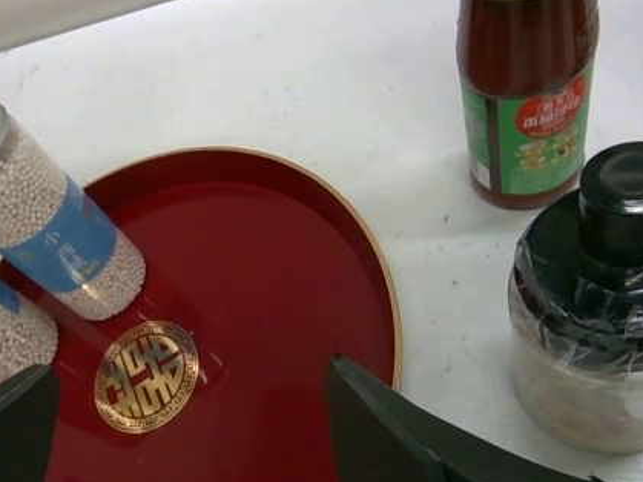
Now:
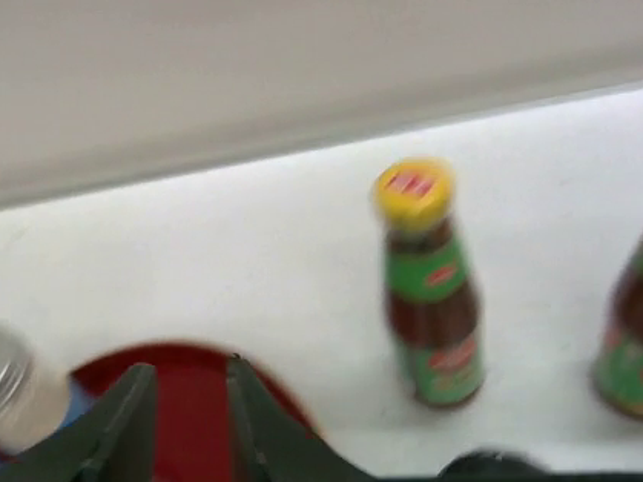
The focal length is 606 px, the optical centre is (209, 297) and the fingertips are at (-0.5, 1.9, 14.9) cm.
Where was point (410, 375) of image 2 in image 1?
[487, 156]
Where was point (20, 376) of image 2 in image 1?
out of view
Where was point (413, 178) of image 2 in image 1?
out of view
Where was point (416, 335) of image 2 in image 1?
[505, 75]
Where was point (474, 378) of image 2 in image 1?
[575, 155]
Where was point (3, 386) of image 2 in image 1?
out of view
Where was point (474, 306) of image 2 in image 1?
[588, 23]
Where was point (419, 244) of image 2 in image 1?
out of view
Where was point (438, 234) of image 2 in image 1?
out of view
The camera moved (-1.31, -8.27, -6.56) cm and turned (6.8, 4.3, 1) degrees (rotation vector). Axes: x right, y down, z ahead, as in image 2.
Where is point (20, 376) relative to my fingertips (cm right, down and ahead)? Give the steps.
Match in image 1: out of view, so can't triangulate
Depth ≈ 34.7 cm
Right of the camera = (x − centre x) × depth ÷ focal length = (20 − 209) × 34.7 ÷ 606 = -10.8 cm
Down from the camera = (y − centre y) × depth ÷ focal length = (376 − 297) × 34.7 ÷ 606 = 4.5 cm
Offset = (right, down, depth) − fingertips = (-10.8, 4.5, 34.7) − (-0.5, 1.9, 14.9) = (-10.3, 2.6, 19.8) cm
Between the fingers? no
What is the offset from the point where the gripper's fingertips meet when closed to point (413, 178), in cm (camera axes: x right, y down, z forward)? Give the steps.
Match in image 1: out of view, so can't triangulate
Depth ≈ 25.9 cm
Right of the camera = (x − centre x) × depth ÷ focal length = (413 − 209) × 25.9 ÷ 606 = 8.7 cm
Down from the camera = (y − centre y) × depth ÷ focal length = (178 − 297) × 25.9 ÷ 606 = -5.1 cm
Offset = (right, down, depth) − fingertips = (8.7, -5.1, 25.9) − (-0.5, 1.9, 14.9) = (9.2, -7.0, 11.0) cm
Between the fingers? no
